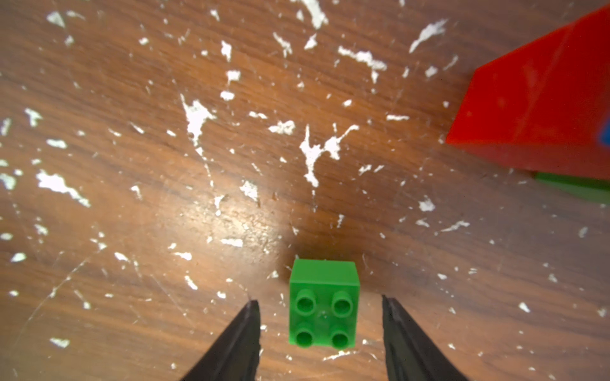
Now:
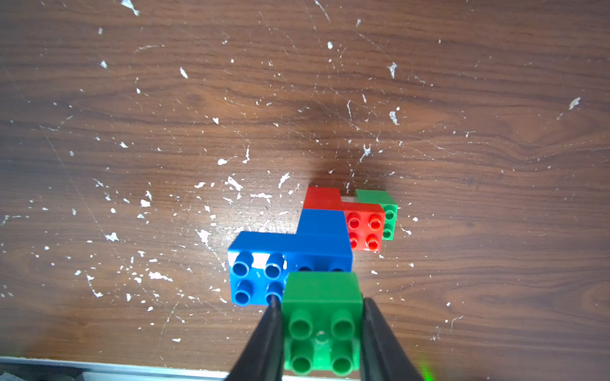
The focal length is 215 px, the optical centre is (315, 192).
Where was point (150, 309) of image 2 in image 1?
[18, 257]
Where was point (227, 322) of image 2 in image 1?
[183, 332]
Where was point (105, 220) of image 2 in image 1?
out of view
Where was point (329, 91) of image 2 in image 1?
out of view
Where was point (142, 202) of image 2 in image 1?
out of view
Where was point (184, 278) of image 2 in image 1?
[118, 209]
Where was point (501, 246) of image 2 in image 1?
out of view
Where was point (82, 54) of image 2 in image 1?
out of view
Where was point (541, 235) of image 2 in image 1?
out of view
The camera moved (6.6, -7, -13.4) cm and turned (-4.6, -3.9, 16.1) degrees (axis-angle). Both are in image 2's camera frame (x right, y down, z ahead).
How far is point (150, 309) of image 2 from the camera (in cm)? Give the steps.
Match in image 1: (18, 257)
Lens distortion: small, but non-square pixels can throw off triangulation
Depth ≈ 26.8 cm
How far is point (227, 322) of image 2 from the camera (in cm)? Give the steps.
Match in image 1: (183, 332)
Lens distortion: small, but non-square pixels can throw off triangulation
Depth ≈ 27.0 cm
